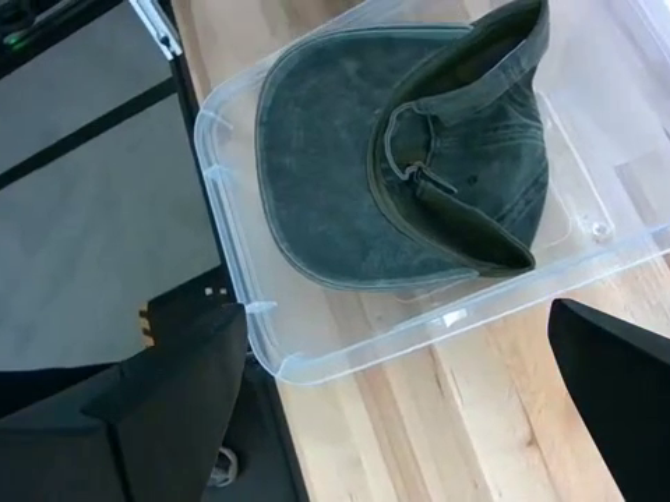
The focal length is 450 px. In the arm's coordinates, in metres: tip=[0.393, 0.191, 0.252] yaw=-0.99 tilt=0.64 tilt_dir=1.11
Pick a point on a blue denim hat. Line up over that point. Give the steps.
Blue denim hat: pixel (402, 155)
Going straight down, the gripper lands at: (497, 333)
Offset right in the picture ≈ -0.040 m
Offset up in the picture ≈ 0.103 m
Picture right, in the arm's axes = (cos(yaw), sin(yaw)) = (cos(-0.99), sin(-0.99)) = (0.549, -0.836)
Picture up, in the arm's axes = (-sin(yaw), cos(yaw)) = (0.836, 0.549)
Move = offset right · picture right + offset up · picture up = -0.040 · (0.549, -0.836) + 0.103 · (0.836, 0.549) = (0.064, 0.090) m
Goal = tip + move = (0.393, 0.191) + (0.064, 0.090) = (0.457, 0.281) m
Length of the move = √(0.064² + 0.090²) = 0.110 m
Lined up to begin with (within 0.02 m)? 0.110 ≥ 0.02, so no
